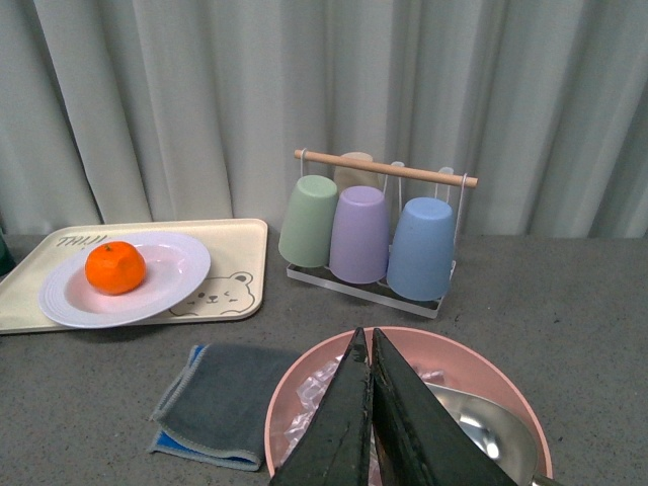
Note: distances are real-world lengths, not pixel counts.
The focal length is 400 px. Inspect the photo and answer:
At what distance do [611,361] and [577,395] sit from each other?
81 millimetres

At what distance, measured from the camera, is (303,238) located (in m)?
0.53

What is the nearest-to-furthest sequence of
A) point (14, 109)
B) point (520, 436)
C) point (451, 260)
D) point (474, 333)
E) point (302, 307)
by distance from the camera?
1. point (520, 436)
2. point (451, 260)
3. point (474, 333)
4. point (302, 307)
5. point (14, 109)

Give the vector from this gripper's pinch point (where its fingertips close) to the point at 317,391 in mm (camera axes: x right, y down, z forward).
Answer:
(-14, 99, 242)

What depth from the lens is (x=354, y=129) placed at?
652 millimetres

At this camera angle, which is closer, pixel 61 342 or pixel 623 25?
pixel 61 342

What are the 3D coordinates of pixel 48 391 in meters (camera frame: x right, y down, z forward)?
(-0.303, 0.157, 0.438)

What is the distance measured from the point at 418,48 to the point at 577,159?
332 mm

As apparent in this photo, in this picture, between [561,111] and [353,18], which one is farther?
[561,111]

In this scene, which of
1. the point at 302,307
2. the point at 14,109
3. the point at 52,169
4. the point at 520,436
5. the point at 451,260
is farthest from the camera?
the point at 52,169

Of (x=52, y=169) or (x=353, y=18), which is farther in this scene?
(x=52, y=169)

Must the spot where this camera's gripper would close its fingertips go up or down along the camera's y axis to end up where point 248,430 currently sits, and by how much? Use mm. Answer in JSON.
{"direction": "down", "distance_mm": 148}

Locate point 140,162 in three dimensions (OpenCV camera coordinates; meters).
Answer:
(-0.314, -0.146, 0.684)

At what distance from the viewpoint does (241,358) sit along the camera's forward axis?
452mm

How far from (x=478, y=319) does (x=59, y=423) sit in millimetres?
498

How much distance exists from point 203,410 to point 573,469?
1.152 feet

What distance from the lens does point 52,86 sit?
1.980 feet

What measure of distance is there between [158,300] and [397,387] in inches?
20.75

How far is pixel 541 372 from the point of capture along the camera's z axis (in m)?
0.46

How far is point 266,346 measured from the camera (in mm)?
496

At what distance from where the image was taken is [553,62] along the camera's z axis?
1.923 feet

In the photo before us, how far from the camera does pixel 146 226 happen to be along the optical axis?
0.73 metres

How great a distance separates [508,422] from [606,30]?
59.7 centimetres

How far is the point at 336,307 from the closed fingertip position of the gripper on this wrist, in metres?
0.46

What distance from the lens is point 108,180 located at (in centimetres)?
67.2

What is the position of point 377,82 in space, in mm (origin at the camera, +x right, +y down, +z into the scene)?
(79, -248, 601)

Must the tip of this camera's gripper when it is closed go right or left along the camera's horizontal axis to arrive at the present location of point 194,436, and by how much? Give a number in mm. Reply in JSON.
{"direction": "left", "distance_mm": 130}
